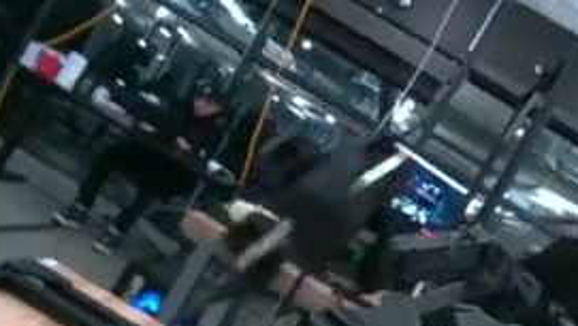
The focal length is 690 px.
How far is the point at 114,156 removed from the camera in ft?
14.24

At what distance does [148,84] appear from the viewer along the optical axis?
4428mm

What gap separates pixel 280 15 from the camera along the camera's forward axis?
4.53 m

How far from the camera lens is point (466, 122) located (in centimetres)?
407.0

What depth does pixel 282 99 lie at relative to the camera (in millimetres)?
4415

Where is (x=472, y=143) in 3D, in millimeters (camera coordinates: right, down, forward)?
(1095, -115, 4037)

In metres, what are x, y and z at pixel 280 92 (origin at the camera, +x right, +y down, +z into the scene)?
(-0.038, -0.432, 4.425)

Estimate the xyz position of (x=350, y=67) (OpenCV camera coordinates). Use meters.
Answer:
(0.407, -0.607, 4.468)

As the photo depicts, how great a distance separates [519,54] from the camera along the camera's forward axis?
4.30 meters

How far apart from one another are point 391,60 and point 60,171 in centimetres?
216.3

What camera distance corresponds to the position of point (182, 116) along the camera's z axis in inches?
170.99

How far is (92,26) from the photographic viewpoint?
454.4 centimetres

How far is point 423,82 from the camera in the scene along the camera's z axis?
4.37 m
